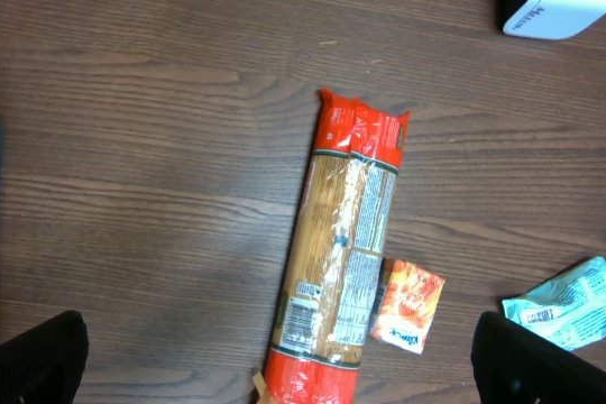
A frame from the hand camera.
Which vertical line of a 3x3 composition grid lies farther from the small orange packet @ (411, 286): left or right?
a. left
b. right
a
Gust hitting the small orange packet @ (411, 286) on its centre-facing side: would it move left or right in the photo?
a. left
b. right
b
